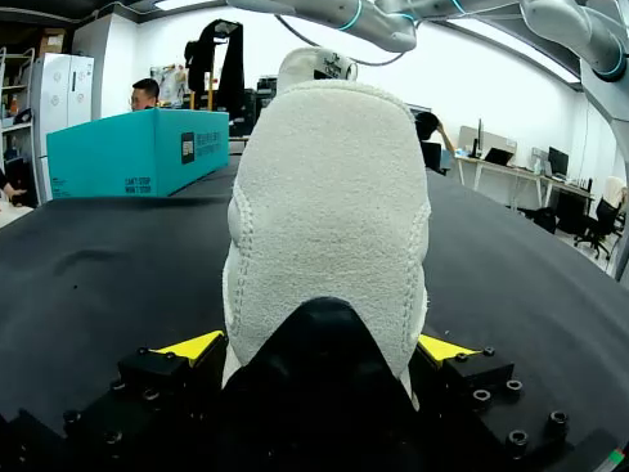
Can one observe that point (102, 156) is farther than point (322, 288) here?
Yes

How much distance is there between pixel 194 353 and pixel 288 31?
3.448 meters

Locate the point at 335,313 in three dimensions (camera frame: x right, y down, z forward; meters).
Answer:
(0.005, 0.019, 0.064)

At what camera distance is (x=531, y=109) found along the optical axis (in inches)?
106.72

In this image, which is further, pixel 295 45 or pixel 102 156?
pixel 295 45

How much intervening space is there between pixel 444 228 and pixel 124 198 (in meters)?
0.475

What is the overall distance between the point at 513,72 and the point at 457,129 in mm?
1410

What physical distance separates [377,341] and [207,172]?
1.822 feet

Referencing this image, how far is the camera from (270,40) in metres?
2.552

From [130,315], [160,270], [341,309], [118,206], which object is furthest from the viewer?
[118,206]

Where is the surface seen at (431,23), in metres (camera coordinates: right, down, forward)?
(1.445, -2.640, 2.372)

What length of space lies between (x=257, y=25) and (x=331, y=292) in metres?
3.541

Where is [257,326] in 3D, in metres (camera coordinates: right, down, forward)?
(-0.015, 0.024, 0.069)

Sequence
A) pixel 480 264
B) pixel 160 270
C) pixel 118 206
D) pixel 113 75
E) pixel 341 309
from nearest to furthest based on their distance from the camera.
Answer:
pixel 341 309 → pixel 160 270 → pixel 480 264 → pixel 118 206 → pixel 113 75

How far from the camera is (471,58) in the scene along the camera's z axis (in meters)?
2.518

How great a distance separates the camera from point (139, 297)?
0.522ft

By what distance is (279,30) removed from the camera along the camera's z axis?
2501mm

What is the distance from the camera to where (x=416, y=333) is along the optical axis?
0.240ft

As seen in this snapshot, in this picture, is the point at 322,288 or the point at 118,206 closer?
the point at 322,288

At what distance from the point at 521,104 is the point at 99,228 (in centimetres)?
444.9

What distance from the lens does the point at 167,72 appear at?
2.634m

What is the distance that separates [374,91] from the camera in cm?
7.2

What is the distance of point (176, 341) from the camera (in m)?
0.130
